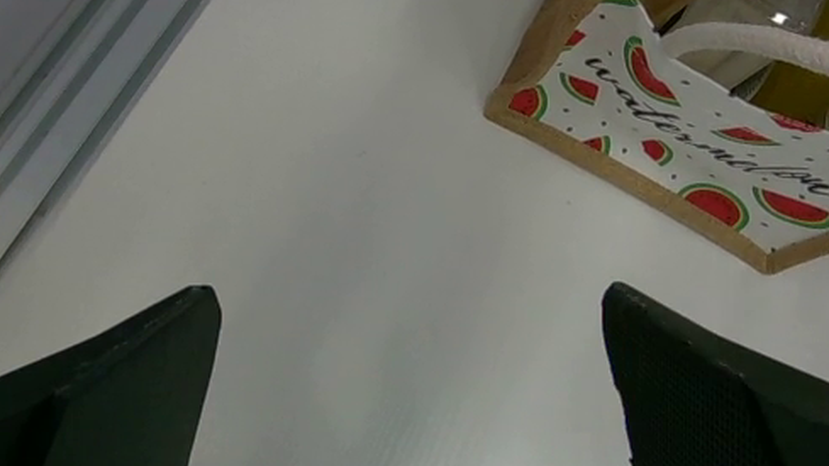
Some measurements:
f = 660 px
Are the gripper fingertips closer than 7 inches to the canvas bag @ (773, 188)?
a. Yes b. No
b
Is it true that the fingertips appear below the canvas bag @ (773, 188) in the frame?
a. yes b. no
a
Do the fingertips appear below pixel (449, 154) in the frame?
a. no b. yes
b
